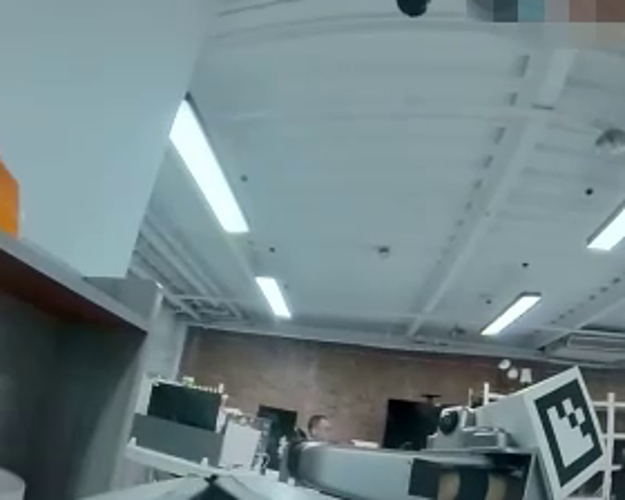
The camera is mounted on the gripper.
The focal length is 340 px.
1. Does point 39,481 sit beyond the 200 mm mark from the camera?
Yes.
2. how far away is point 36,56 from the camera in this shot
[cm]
30.1 cm.
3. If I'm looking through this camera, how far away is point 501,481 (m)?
0.156 m.
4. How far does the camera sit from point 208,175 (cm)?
195.0 cm.
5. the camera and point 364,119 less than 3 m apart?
Yes.
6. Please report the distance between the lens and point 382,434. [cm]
441.3 cm.
